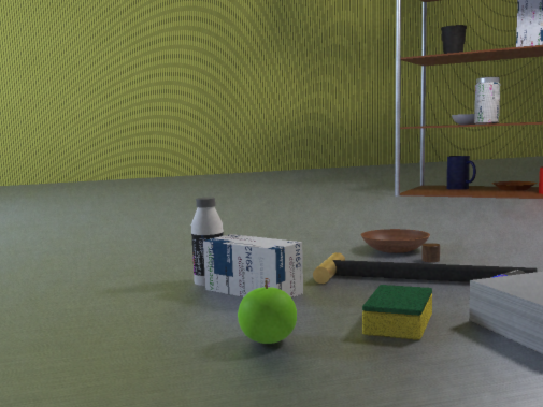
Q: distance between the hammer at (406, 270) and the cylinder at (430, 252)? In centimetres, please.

13.9cm

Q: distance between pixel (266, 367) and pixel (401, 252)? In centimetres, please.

59.3cm

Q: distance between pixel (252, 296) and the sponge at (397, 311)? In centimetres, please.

16.3cm

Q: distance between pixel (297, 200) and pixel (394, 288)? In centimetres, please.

127.7cm

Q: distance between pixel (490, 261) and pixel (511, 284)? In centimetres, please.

35.7cm

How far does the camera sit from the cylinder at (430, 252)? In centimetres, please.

105.3cm

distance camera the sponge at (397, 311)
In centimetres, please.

67.7cm

